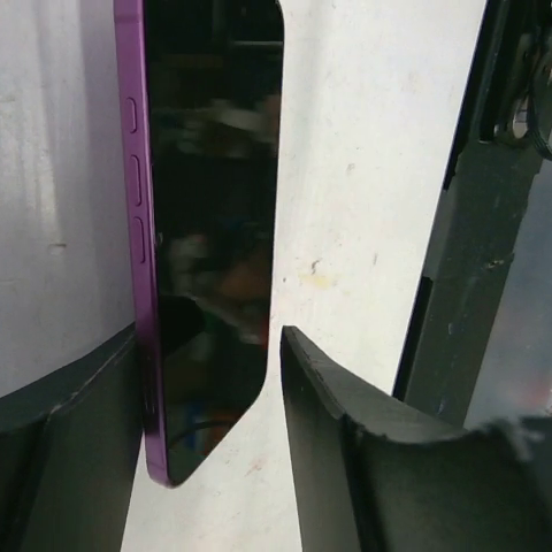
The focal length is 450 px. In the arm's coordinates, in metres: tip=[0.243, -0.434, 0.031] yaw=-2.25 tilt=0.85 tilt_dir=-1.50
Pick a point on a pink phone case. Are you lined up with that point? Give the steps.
Pink phone case: at (125, 20)
Going straight down, the gripper lands at: (214, 333)
Gap right in the picture ≈ -0.028 m
Gap up in the picture ≈ 0.087 m
Picture right, in the arm's axes = (cos(yaw), sin(yaw)) = (cos(-2.25), sin(-2.25)) = (-0.628, -0.778)
Picture up, in the arm's axes = (-sin(yaw), cos(yaw)) = (0.778, -0.628)
Move = gap right × picture right + gap up × picture up = -0.028 × (-0.628, -0.778) + 0.087 × (0.778, -0.628) = (0.085, -0.033) m
Goal = tip + move = (0.243, -0.434) + (0.085, -0.033) = (0.328, -0.467) m
Length of the move = √(0.085² + (-0.033)²) = 0.091 m
Lined up (within 0.02 m)? 0.091 ≥ 0.02, so no
